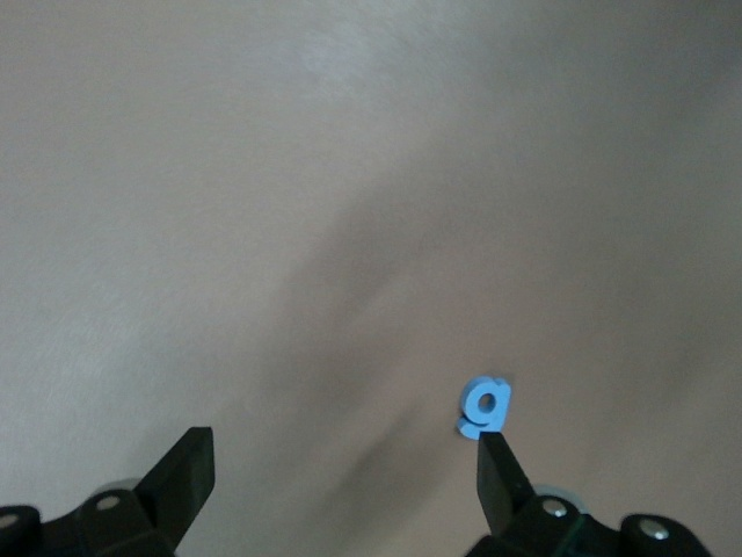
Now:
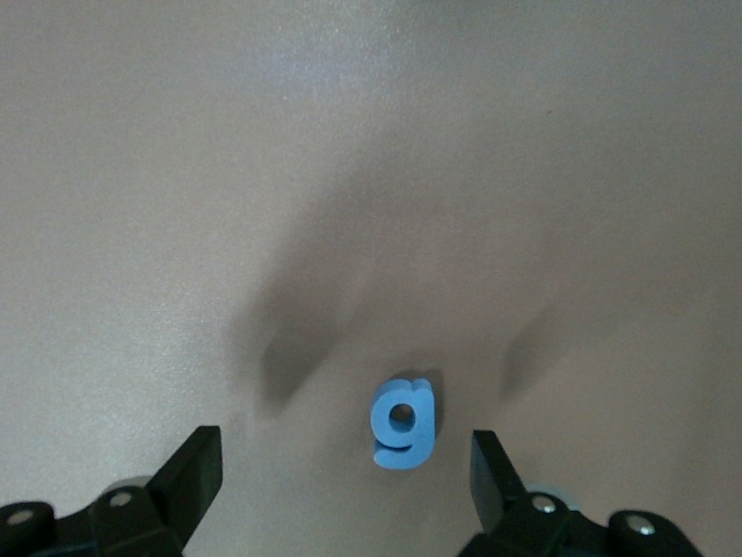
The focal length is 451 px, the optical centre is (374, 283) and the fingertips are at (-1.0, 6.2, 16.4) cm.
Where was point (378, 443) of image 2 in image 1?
[467, 420]
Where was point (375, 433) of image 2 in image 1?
[466, 412]
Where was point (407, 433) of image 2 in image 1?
[488, 414]
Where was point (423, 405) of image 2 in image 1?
[502, 396]
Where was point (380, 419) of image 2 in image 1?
[473, 402]
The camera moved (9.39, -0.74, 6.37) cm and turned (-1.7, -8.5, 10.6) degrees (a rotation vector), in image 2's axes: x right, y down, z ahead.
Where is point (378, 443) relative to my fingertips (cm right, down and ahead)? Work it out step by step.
In image 1: (467, 420)
Lens distortion: small
With the camera's turn undone = (467, 420) rotated by (1.7, 8.5, -10.6) degrees = (562, 385)
Shift in x = 562 - 378 = 184 px
Pixels from centre = 562 - 374 = 188 px
Depth = (focal length × move right - pixels from centre × move ahead) / shift = (451 × 9.39 - 188 × 6.37) / 184 = (4234.89 - 1197.56) / 184 = 3037.33 / 184 = 16.5 cm
Right of the camera = (x - centre x) × depth / focal length = (378 - 374) × 16.5 / 451 = 0.1 cm
Down from the camera = (y - centre y) × depth / focal length = (443 - 283) × 16.5 / 451 = 5.9 cm
Offset = (right, down, depth) - fingertips = (0.1, 5.9, 16.5) - (-1.0, 6.2, 16.4) = (1.1, -0.3, 0.1) cm
Between the fingers? yes
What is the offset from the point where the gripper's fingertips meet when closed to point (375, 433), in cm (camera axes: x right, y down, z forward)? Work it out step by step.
In image 1: (466, 412)
Lens distortion: small
With the camera's turn undone = (466, 412) rotated by (1.7, 8.5, -10.6) degrees = (559, 377)
Shift in x = 559 - 375 = 184 px
Pixels from centre = 559 - 374 = 185 px
Depth = (focal length × move right - pixels from centre × move ahead) / shift = (451 × 9.39 - 185 × 6.37) / 184 = (4234.89 - 1178.45) / 184 = 3056.44 / 184 = 16.6 cm
Right of the camera = (x - centre x) × depth / focal length = (375 - 374) × 16.6 / 451 = 0.0 cm
Down from the camera = (y - centre y) × depth / focal length = (433 - 283) × 16.6 / 451 = 5.5 cm
Offset = (right, down, depth) - fingertips = (0.0, 5.5, 16.6) - (-1.0, 6.2, 16.4) = (1.0, -0.7, 0.2) cm
Between the fingers? yes
